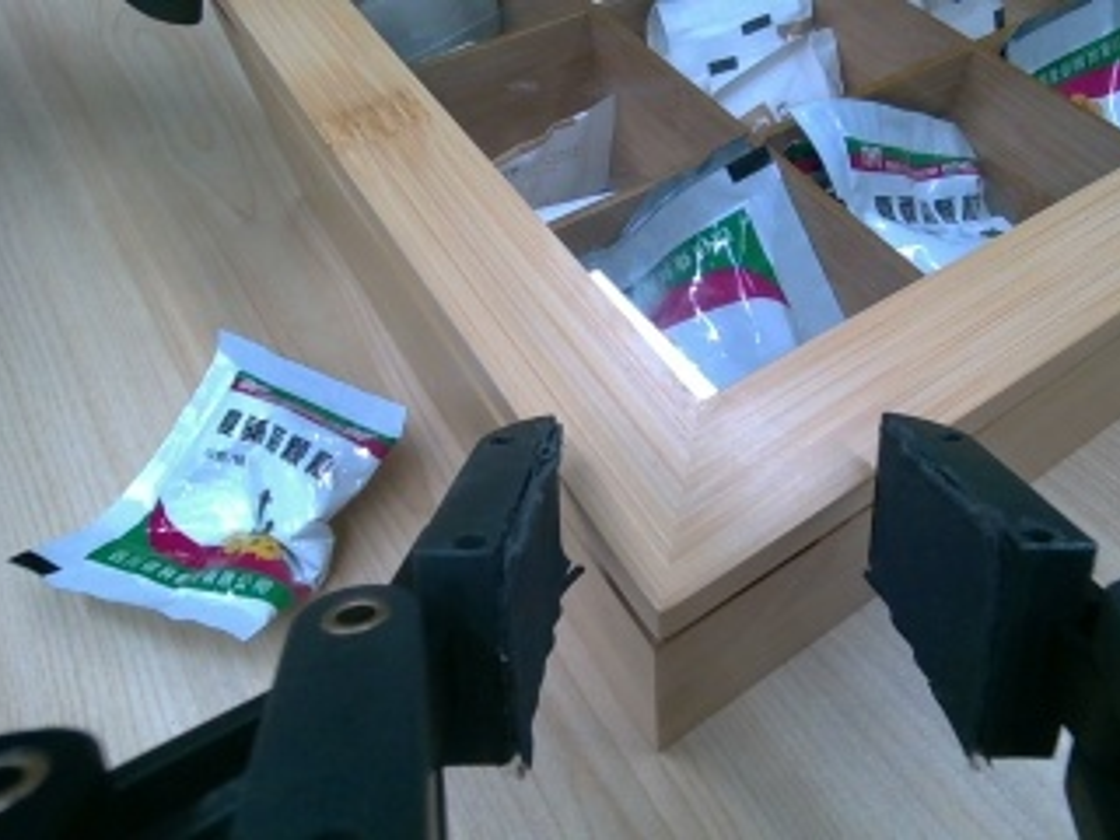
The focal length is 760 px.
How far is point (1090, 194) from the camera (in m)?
0.14
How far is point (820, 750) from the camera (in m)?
0.17
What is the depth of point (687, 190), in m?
0.16
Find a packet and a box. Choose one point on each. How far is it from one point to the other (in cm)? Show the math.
Packet: at (208, 551), depth ~ 18.6 cm
Box: at (1020, 344), depth ~ 11.9 cm
Offset in the image plane ~ 17.3 cm
Depth offset = 18.6 - 11.9 = 6.7 cm
Total distance = sqrt(offset in the image plane**2 + depth offset**2) = sqrt(17.3**2 + 6.7**2) = 18.6 cm
